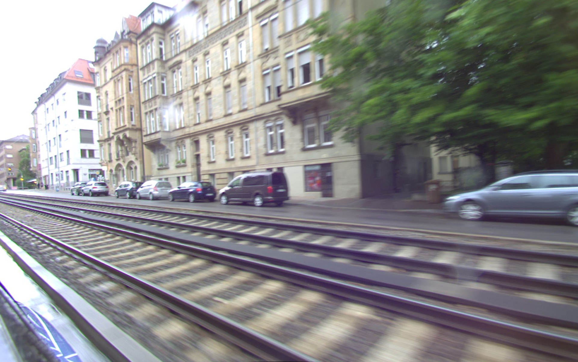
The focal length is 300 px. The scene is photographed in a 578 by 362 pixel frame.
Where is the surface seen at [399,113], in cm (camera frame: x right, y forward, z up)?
(473, 1235, 265)

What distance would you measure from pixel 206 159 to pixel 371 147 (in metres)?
15.1

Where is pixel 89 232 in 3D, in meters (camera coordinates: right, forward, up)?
(-6.35, 9.78, -1.65)

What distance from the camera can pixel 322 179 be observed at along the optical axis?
61.6 ft

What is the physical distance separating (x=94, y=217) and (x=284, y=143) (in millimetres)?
14523

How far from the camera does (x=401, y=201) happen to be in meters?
15.6

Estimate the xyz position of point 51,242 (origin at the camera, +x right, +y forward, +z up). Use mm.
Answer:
(-5929, 7625, -1536)

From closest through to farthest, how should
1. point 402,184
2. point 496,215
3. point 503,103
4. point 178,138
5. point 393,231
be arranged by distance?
point 393,231 < point 496,215 < point 503,103 < point 402,184 < point 178,138

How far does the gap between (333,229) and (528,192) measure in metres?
5.65

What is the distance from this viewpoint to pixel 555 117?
8.17m

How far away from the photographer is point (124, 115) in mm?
36711

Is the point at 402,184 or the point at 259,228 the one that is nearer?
the point at 259,228

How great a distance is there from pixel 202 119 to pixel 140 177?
14.2m

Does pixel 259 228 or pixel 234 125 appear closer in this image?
pixel 259 228

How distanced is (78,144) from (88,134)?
2.59m

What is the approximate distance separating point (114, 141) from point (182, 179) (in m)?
17.7

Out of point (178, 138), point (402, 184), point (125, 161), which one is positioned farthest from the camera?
point (125, 161)

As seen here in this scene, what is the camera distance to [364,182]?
676 inches

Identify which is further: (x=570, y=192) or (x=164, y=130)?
(x=164, y=130)

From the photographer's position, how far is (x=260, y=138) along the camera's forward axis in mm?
22214

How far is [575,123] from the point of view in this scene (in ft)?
32.3

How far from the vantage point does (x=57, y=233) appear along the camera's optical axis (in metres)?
9.63

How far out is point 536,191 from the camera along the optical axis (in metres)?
8.36
